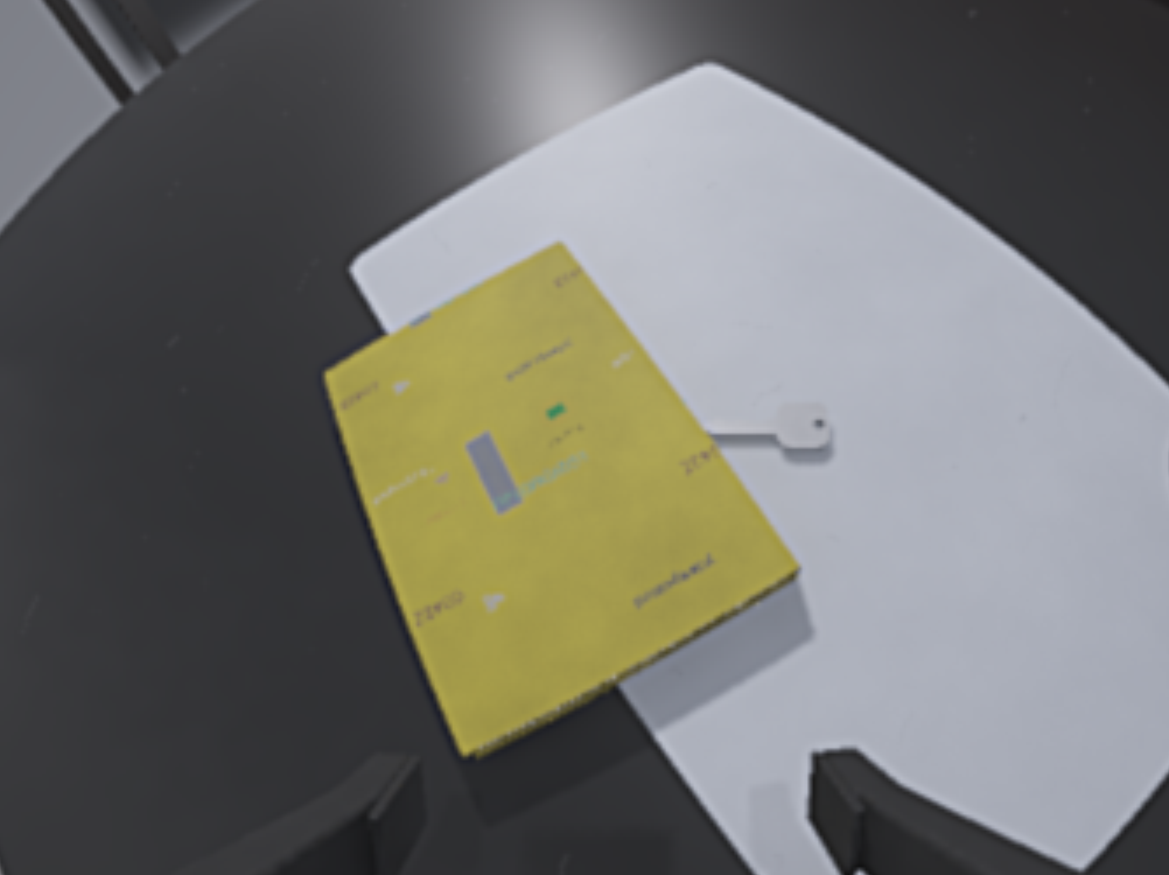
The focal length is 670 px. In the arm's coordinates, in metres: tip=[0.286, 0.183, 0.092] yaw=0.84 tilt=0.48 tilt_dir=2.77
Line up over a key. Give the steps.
Key: at (782, 428)
Going straight down, the gripper lands at: (659, 793)
Error right in the image ≈ 0.051 m
Error up in the image ≈ 0.125 m
Image right, in the arm's axes = (cos(yaw), sin(yaw)) = (cos(0.84), sin(0.84)) = (0.667, 0.745)
Image up, in the arm's axes = (-sin(yaw), cos(yaw)) = (-0.745, 0.667)
Move = error right · image right + error up · image up = 0.051 · (0.667, 0.745) + 0.125 · (-0.745, 0.667) = (-0.059, 0.121) m
Target = tip + move = (0.286, 0.183) + (-0.059, 0.121) = (0.227, 0.304) m
Distance to move = √((-0.059)² + 0.121²) = 0.135 m
Lined up already (within 0.02 m)? 0.135 ≥ 0.02, so no
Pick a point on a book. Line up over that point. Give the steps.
Book: at (544, 498)
Going straight down, the gripper lands at: (659, 793)
Error right in the image ≈ -0.035 m
Error up in the image ≈ 0.100 m
Image right, in the arm's axes = (cos(yaw), sin(yaw)) = (cos(0.84), sin(0.84)) = (0.667, 0.745)
Image up, in the arm's axes = (-sin(yaw), cos(yaw)) = (-0.745, 0.667)
Move = error right · image right + error up · image up = -0.035 · (0.667, 0.745) + 0.100 · (-0.745, 0.667) = (-0.098, 0.041) m
Target = tip + move = (0.286, 0.183) + (-0.098, 0.041) = (0.188, 0.224) m
Distance to move = √((-0.098)² + 0.041²) = 0.106 m
Lined up already (within 0.02 m)? 0.106 ≥ 0.02, so no
